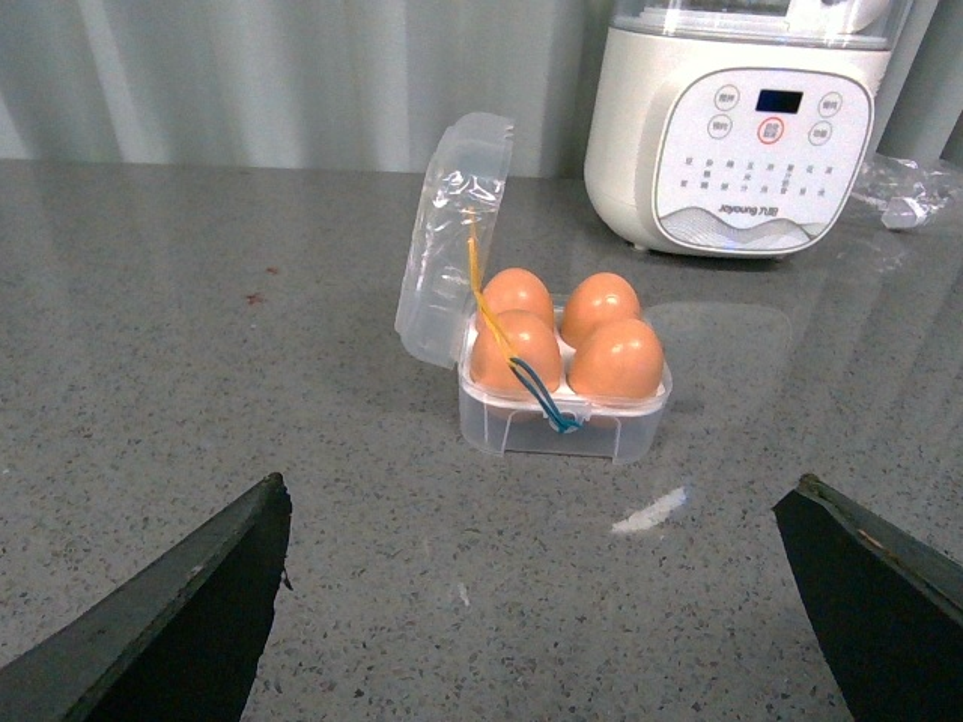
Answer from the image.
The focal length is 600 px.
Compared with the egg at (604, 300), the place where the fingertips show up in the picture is lower.
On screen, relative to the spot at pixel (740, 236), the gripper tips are lower.
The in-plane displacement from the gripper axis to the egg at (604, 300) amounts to 5.3 cm right and 5.0 cm down.
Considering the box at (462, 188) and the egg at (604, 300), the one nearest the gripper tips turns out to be the box.
